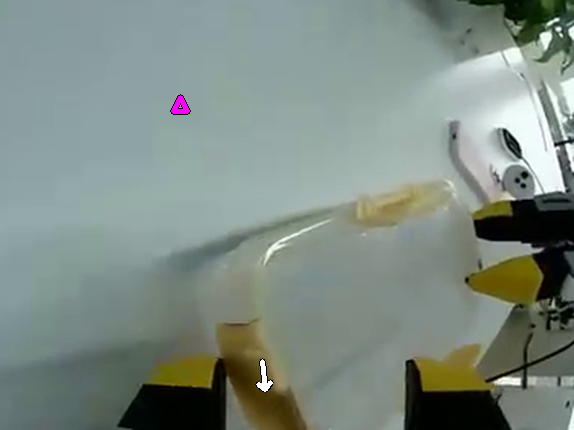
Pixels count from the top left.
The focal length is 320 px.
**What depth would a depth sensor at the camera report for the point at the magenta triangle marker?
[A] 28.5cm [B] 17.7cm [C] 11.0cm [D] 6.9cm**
B

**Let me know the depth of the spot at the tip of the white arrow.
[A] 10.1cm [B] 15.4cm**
A

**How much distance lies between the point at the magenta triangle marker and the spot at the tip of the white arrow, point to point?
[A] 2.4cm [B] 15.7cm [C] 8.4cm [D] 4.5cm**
B

